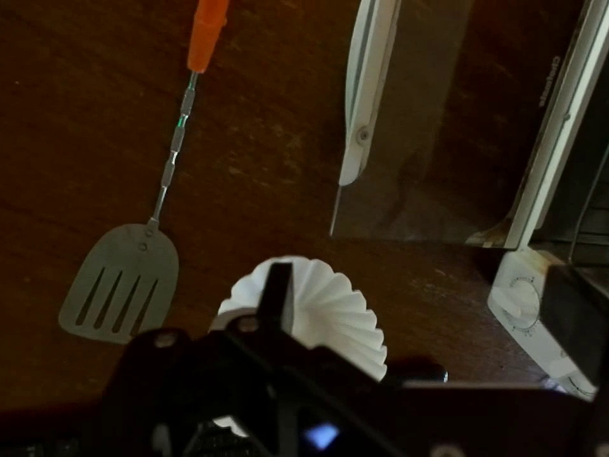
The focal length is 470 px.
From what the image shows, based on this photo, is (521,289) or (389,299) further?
(389,299)

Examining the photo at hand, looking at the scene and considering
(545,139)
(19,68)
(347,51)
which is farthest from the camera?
(545,139)

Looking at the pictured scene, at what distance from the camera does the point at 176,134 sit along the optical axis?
0.33 m

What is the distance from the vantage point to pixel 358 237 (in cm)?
39.2

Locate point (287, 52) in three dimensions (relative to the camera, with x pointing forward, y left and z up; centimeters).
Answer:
(32.6, 1.1, 12.3)

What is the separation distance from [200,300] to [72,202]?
12.4cm

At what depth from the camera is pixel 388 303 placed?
42.9 cm

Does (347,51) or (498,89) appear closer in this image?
(347,51)

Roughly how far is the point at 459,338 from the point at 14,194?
402mm

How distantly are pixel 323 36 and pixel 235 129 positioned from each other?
90 mm

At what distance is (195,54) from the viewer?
30.8 cm

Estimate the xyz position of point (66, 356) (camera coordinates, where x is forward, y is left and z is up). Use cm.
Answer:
(38.9, 19.3, -10.4)

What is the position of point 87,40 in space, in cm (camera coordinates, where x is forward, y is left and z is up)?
(29.8, 13.4, 11.7)

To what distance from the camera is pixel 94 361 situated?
1.302 ft

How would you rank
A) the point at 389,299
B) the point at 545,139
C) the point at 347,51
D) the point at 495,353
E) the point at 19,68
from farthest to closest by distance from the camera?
the point at 495,353
the point at 389,299
the point at 545,139
the point at 347,51
the point at 19,68

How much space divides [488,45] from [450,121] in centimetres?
6.1

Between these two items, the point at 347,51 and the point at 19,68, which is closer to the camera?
the point at 19,68

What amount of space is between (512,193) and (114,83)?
1.081 ft

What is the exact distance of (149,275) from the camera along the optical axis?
0.37m

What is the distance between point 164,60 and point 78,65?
0.170 feet

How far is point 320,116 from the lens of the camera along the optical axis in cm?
34.9

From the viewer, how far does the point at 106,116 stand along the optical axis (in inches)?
12.51

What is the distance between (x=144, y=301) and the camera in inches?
14.88
